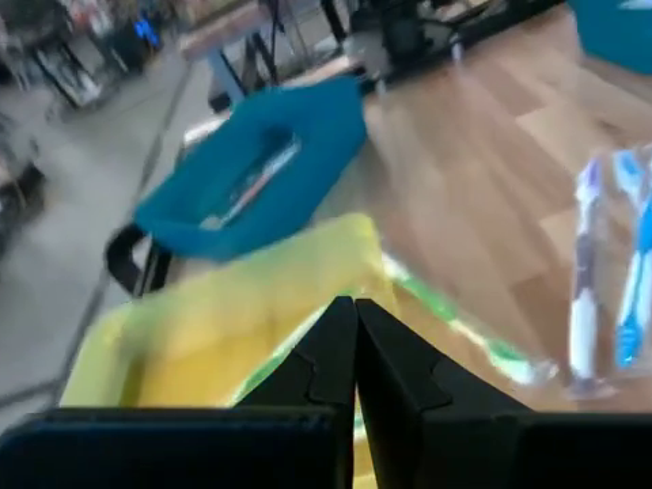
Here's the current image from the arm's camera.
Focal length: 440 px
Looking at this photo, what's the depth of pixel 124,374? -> ~0.374 metres.
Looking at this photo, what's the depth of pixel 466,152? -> ~0.436 metres.
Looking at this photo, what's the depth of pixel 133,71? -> ~5.547 metres.
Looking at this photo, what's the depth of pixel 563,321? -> ~0.273 metres.
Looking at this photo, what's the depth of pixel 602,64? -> ~0.446 metres.
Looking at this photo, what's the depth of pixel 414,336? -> ~0.083 metres.
